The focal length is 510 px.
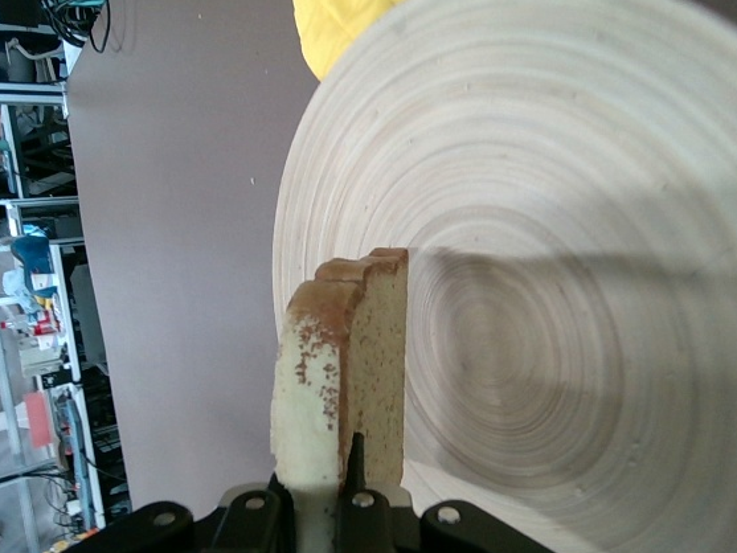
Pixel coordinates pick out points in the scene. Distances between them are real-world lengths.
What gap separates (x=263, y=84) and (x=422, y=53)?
0.222 m

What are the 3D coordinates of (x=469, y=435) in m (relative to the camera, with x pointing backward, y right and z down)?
(-0.258, 0.050, 0.080)

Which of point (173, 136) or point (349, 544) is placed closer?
point (349, 544)

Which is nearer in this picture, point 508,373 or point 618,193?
point 618,193

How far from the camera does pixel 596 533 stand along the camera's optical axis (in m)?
0.203

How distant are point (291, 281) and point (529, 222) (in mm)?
162

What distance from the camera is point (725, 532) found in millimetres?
162

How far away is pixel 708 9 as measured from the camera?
0.166 metres

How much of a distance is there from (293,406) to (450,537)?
0.045 meters

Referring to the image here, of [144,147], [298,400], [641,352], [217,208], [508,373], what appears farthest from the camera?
[144,147]

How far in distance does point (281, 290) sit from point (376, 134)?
12.6 centimetres

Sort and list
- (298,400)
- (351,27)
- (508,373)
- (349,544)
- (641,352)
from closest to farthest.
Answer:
(349,544)
(298,400)
(641,352)
(508,373)
(351,27)

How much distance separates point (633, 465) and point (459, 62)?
17.0 cm

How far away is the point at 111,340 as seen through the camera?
1154mm

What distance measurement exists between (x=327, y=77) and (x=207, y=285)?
38.0 cm

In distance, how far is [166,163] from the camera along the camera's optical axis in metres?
0.640

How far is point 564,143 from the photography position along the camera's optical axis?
0.616ft

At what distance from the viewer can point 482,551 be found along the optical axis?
0.320 ft

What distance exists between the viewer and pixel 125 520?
10.9cm

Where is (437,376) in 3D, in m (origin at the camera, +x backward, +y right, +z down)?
(-0.268, 0.036, 0.052)

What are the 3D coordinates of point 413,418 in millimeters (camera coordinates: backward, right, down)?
(-283, 25, 78)

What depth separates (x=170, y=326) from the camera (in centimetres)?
73.4

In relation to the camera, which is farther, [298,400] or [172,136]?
[172,136]
